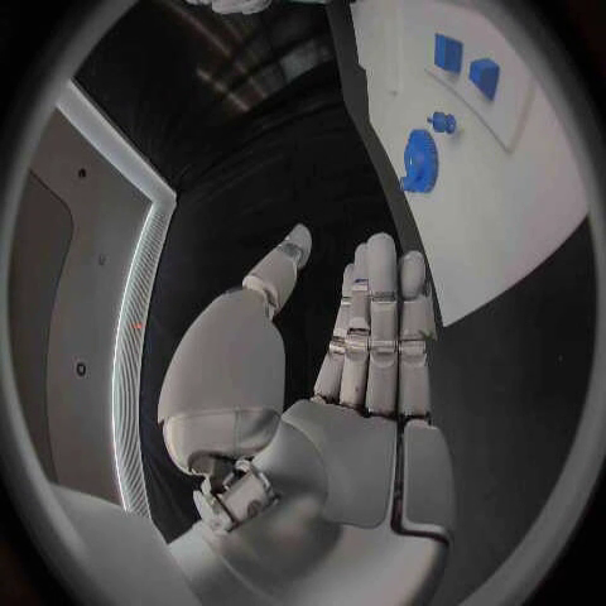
nearer item, the spot at (200,148) vs the spot at (210,268): the spot at (210,268)
lens-to-spot at (309,142) distance: 986 millimetres
distance from camera to the spot at (265,196): 1012 millimetres
the spot at (182,211) depth estimate: 1443 millimetres
closer to camera (the spot at (172,243) vs the spot at (441,256)): the spot at (441,256)
